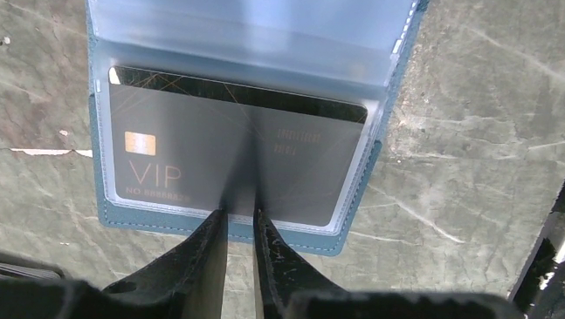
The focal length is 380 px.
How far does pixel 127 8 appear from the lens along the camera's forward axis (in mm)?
112

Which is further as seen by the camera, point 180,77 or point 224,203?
point 224,203

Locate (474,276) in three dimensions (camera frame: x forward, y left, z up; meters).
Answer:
(0.175, -0.087, -0.054)

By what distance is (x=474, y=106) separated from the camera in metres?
0.137

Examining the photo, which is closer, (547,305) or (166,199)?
(166,199)

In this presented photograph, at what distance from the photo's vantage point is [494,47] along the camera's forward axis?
0.127 meters

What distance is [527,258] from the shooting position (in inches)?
6.69

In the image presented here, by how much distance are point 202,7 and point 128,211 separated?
84mm

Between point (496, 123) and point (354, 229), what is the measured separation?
6.6cm

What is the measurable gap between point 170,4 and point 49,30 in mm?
47

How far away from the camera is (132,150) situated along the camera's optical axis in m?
0.132

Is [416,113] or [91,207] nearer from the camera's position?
[416,113]

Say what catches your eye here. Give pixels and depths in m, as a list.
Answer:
- teal card holder [148, 218]: 0.150 m

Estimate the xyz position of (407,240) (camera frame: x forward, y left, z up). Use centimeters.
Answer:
(16.5, -5.4, -3.5)

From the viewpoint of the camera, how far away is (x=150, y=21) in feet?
0.374

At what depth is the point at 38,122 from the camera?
139 mm

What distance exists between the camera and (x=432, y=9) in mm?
121

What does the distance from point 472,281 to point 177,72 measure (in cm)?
15.8
